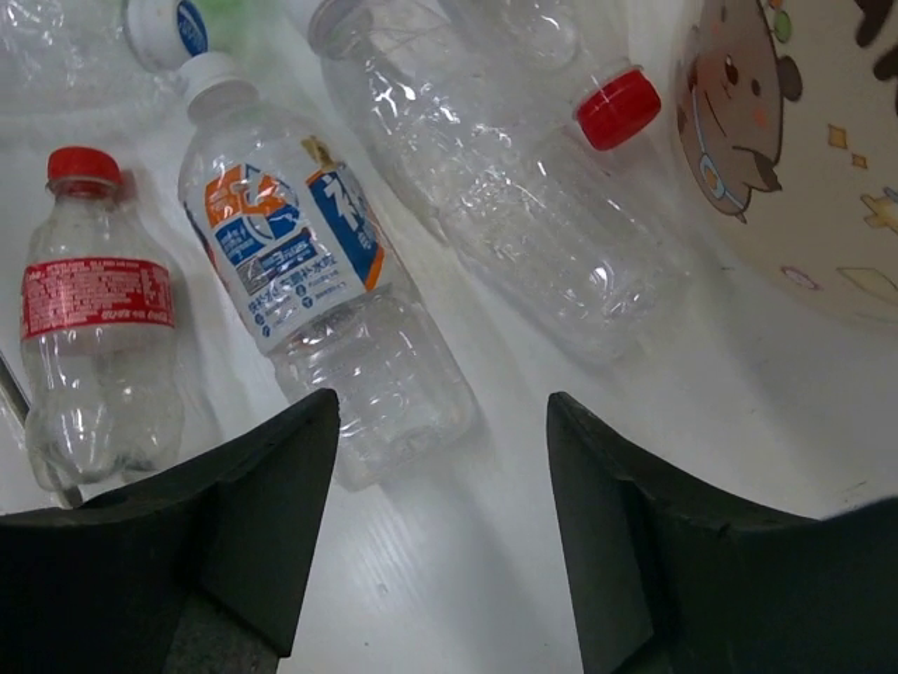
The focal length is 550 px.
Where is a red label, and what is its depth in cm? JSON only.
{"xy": [86, 291], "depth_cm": 23.4}
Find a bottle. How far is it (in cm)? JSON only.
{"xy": [323, 291], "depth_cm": 21.0}
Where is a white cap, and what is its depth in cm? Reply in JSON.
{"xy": [163, 28], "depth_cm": 23.6}
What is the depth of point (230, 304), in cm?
27.9
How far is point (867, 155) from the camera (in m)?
0.124
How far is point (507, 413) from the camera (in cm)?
26.5
